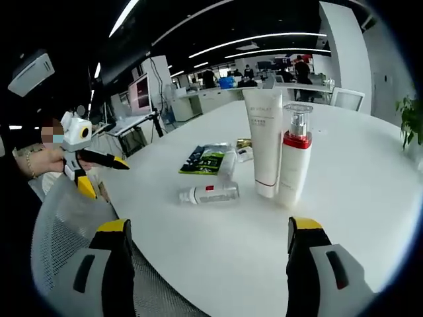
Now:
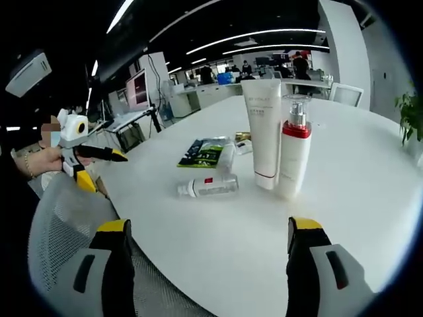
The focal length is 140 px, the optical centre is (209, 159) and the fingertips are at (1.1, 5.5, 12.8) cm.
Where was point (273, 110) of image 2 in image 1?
[275, 121]
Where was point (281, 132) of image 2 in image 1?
[282, 142]
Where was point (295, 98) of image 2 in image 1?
[296, 108]
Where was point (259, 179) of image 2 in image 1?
[260, 187]
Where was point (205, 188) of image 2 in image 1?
[206, 196]
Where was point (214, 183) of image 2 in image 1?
[215, 190]
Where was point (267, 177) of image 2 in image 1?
[267, 185]
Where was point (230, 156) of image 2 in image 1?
[232, 163]
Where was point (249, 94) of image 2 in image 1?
[251, 103]
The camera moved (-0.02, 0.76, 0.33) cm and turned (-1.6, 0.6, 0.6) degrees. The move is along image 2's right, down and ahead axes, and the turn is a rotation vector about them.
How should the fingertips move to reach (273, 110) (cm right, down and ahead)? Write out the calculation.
Match in image 1: (275, 121)
Lens distortion: too large to triangulate
Depth by eye ~ 16.2 cm
Right of the camera ~ 8.4 cm
Down from the camera ~ -6.4 cm
Offset = (right, down, depth) - fingertips = (8.4, -6.4, 16.2) - (1.1, 5.5, 12.8) = (7.3, -11.9, 3.4) cm
If I closed now, would that point be between the fingertips? no
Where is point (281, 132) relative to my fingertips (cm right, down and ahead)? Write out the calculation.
Match in image 1: (282, 142)
Lens distortion: too large to triangulate
Depth by eye ~ 17.6 cm
Right of the camera ~ 10.1 cm
Down from the camera ~ -3.8 cm
Offset = (right, down, depth) - fingertips = (10.1, -3.8, 17.6) - (1.1, 5.5, 12.8) = (9.0, -9.3, 4.8) cm
If I closed now, would that point be between the fingertips? no
